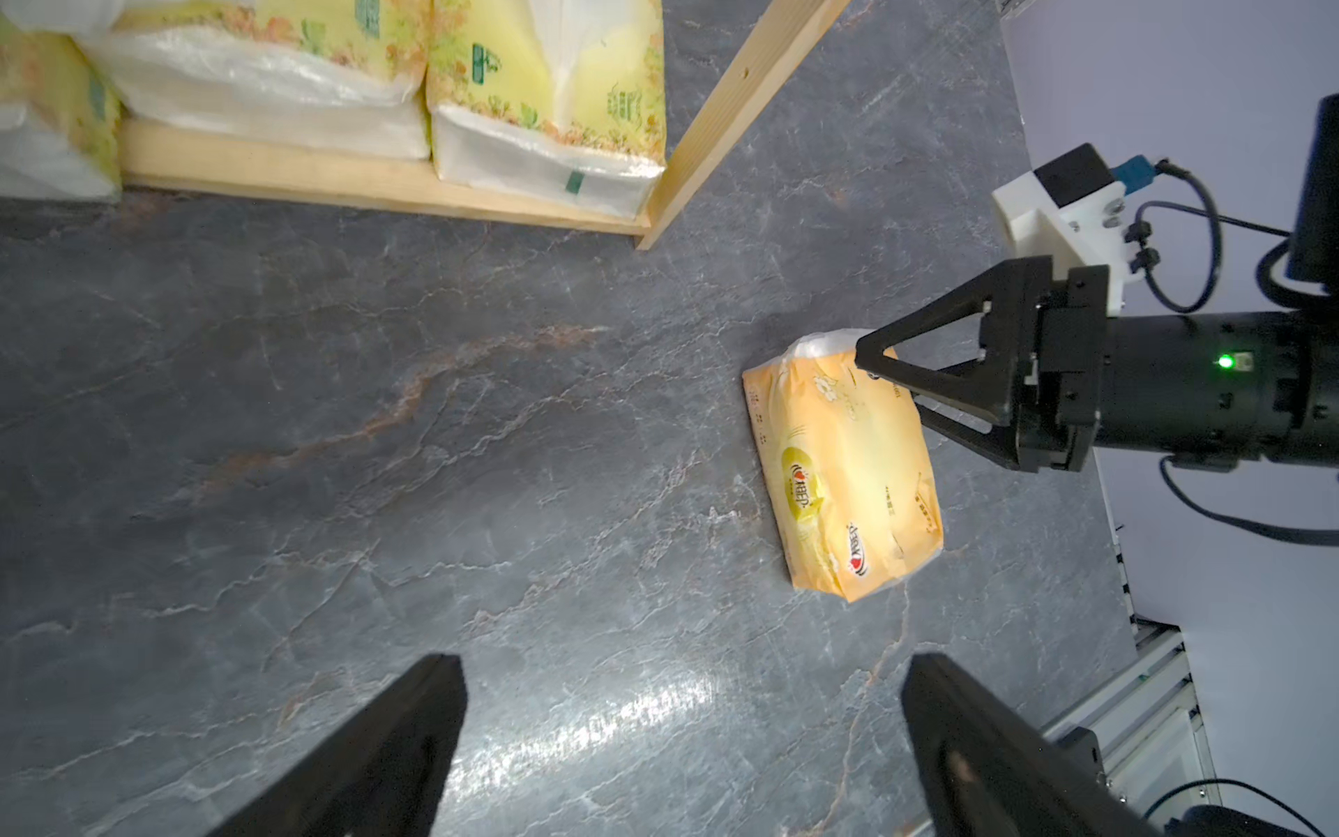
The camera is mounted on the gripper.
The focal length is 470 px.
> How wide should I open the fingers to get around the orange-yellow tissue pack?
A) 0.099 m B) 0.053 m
A
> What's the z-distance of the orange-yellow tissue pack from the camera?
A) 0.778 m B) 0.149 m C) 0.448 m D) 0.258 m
D
